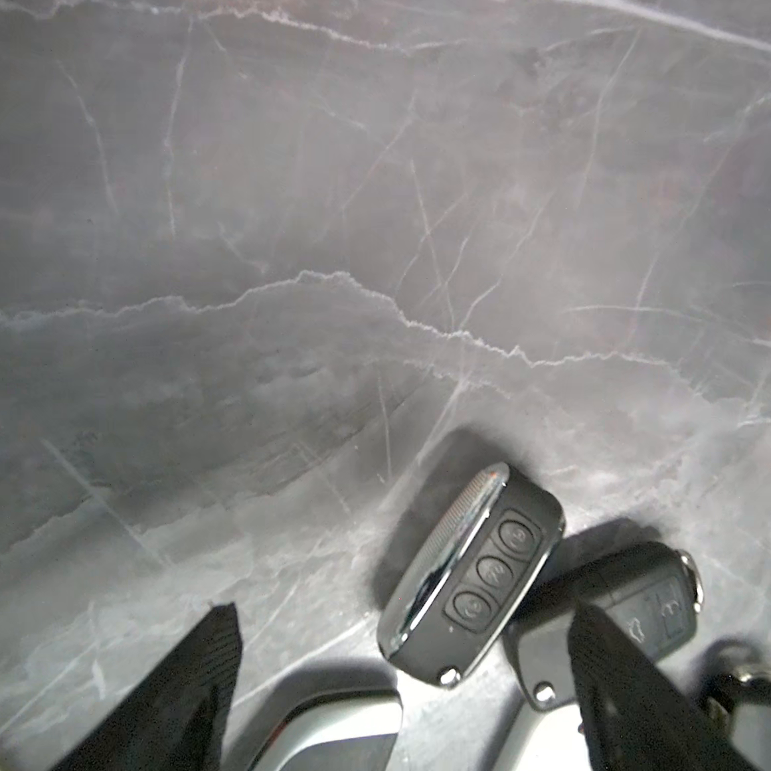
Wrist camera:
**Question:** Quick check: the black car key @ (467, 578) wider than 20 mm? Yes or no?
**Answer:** Yes.

